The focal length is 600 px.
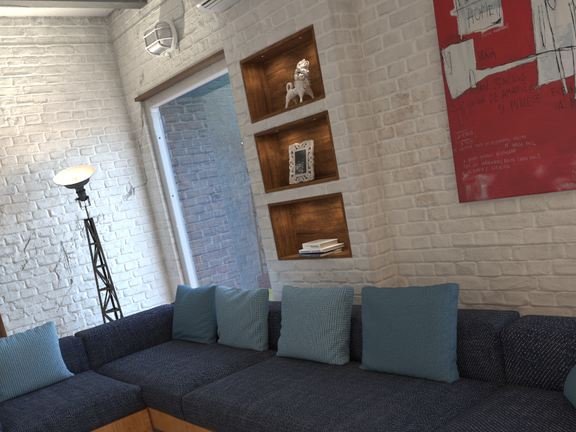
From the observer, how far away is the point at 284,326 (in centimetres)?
331

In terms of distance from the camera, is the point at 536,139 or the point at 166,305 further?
the point at 166,305

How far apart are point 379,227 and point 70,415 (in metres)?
2.01

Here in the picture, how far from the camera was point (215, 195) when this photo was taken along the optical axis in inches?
193

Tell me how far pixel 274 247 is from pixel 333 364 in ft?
3.78

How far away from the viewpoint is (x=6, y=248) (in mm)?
4738

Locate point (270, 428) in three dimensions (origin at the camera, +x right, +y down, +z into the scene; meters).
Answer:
(-0.07, 0.91, 2.48)

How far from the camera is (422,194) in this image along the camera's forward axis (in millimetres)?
3220

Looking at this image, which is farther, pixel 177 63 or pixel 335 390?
pixel 177 63

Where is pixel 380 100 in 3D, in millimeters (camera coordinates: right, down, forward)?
(486, -595, 3337)

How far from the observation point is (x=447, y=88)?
2981mm

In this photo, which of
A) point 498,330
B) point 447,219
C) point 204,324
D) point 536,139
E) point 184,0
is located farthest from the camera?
point 184,0

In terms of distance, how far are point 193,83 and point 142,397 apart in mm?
2409

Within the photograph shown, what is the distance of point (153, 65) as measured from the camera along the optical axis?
503cm

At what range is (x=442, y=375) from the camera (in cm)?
250

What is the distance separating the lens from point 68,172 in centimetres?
482

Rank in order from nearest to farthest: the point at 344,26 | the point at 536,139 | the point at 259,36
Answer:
the point at 536,139, the point at 344,26, the point at 259,36

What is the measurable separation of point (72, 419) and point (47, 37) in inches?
130

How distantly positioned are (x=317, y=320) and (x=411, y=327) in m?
0.62

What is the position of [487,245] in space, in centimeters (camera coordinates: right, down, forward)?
(97, 14, 297)

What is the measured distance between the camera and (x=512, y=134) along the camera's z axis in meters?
2.76

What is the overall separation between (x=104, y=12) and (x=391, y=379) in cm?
416

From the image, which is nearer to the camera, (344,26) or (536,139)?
(536,139)
